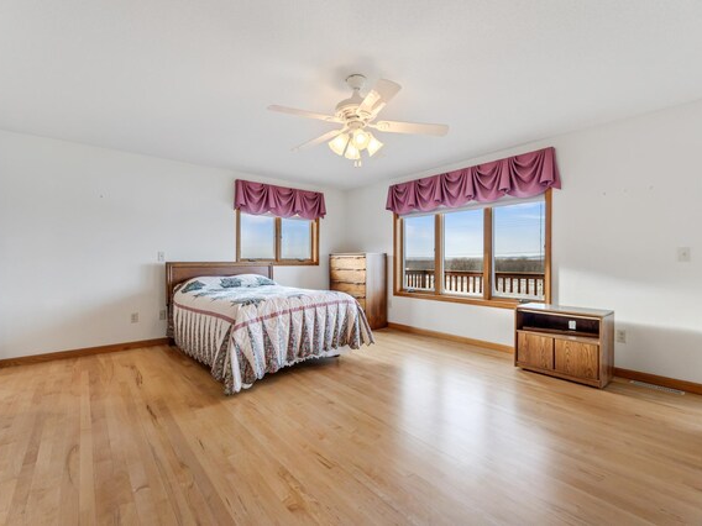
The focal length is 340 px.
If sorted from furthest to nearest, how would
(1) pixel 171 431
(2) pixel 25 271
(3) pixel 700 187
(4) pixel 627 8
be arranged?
(2) pixel 25 271 > (3) pixel 700 187 > (1) pixel 171 431 > (4) pixel 627 8

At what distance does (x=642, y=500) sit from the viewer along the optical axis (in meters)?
1.58

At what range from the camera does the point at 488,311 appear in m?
4.18

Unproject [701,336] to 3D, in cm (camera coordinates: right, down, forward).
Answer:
(282, 59, 286)

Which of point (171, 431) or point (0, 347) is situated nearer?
point (171, 431)

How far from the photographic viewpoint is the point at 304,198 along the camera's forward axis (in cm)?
542

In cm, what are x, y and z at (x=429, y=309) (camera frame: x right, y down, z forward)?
(109, 65, 482)

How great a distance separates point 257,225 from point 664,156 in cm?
463

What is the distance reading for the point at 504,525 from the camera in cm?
141

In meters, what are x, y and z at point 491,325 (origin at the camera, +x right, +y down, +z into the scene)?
(1.67, 0.75, 4.15)

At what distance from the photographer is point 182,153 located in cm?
401

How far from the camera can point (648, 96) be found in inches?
108

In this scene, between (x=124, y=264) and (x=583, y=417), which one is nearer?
(x=583, y=417)

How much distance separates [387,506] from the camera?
150 centimetres

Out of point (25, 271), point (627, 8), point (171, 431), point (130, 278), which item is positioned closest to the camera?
point (627, 8)

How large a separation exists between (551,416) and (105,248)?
15.2 ft

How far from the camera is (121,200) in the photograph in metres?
3.93

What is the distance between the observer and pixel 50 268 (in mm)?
3514

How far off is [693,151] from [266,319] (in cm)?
381

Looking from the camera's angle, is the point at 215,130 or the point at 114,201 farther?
the point at 114,201

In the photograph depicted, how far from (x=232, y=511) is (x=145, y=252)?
3.54 meters

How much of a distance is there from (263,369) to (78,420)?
128 cm

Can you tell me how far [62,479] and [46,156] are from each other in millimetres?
3414
